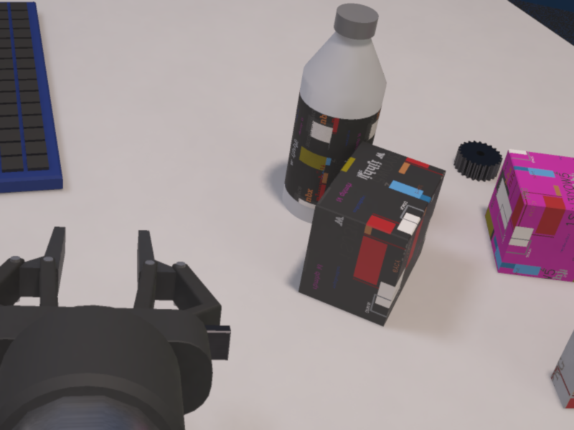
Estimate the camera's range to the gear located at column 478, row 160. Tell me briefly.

765 mm or so.

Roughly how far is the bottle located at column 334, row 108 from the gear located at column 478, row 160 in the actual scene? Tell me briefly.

Looks like 196 mm.

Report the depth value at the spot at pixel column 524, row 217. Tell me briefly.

The spot at pixel column 524, row 217 sits about 640 mm away.

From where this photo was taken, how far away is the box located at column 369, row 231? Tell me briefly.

About 571 mm from the camera.

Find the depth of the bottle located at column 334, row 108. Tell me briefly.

Around 625 mm.

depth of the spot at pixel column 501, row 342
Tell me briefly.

Roughly 617 mm.

